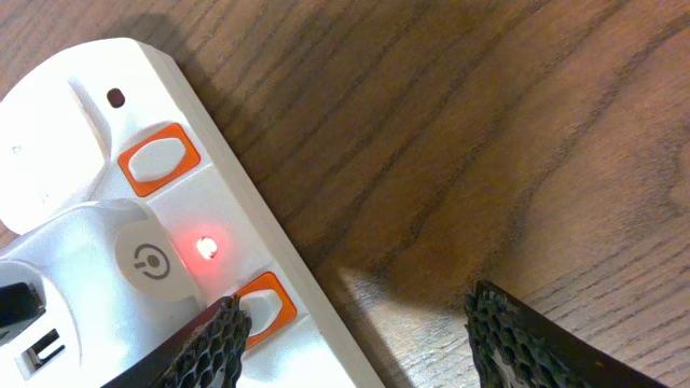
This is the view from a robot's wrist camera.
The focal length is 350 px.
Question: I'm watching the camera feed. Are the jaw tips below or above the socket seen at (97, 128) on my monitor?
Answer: Below.

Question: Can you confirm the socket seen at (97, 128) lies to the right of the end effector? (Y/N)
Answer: N.

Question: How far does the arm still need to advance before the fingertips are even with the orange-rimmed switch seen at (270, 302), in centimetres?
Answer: Approximately 0.8 cm.

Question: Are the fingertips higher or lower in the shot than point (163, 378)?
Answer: Higher.

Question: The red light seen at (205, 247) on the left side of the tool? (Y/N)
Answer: Y.

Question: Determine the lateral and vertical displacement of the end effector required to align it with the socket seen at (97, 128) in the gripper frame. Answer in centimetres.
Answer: Left: 7.6 cm, then up: 4.4 cm.

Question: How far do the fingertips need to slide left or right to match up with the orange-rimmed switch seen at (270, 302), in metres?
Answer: Left: 0.021 m.

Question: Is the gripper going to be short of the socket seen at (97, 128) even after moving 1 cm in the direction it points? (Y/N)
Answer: Y.

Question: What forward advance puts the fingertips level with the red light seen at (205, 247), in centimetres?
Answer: Approximately 1.6 cm.

